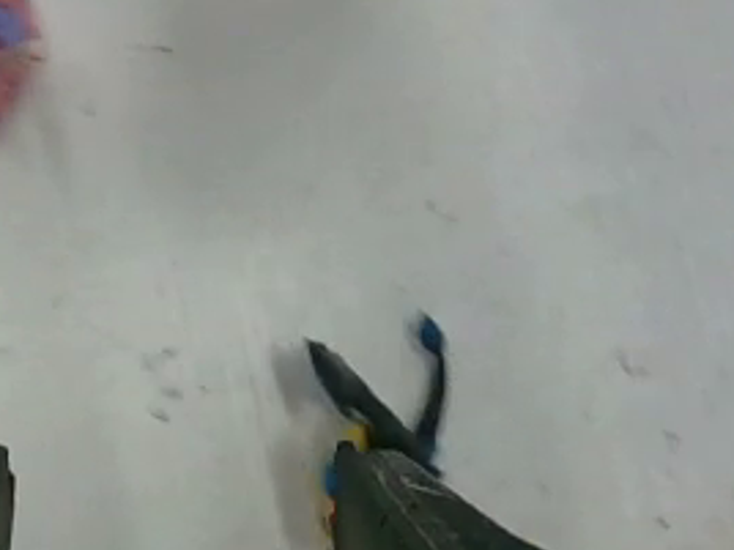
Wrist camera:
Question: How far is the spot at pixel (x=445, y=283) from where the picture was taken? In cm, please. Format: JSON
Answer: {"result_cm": 35.0}

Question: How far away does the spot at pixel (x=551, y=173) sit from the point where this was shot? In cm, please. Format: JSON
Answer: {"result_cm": 36.3}

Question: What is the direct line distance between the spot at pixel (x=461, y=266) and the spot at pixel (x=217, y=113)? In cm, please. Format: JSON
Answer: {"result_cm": 9.1}

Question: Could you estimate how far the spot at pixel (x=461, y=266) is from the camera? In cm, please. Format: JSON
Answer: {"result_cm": 35.2}

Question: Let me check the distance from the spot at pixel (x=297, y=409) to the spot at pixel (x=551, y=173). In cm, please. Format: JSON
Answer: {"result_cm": 11.3}

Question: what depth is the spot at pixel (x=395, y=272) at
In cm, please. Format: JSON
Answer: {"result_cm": 34.7}

